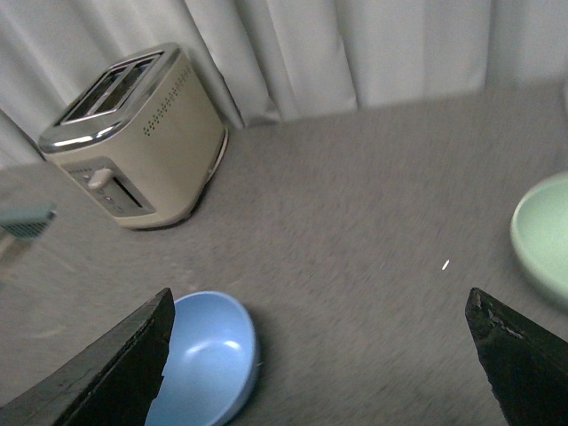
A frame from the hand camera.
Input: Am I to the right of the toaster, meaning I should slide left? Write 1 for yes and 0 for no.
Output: 1
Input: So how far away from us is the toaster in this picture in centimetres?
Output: 44.5 centimetres
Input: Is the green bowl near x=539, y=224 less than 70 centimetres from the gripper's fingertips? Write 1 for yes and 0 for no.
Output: 1
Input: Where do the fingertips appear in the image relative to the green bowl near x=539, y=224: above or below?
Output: below
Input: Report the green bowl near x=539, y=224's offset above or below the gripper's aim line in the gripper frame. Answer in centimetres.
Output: 9.6 centimetres down
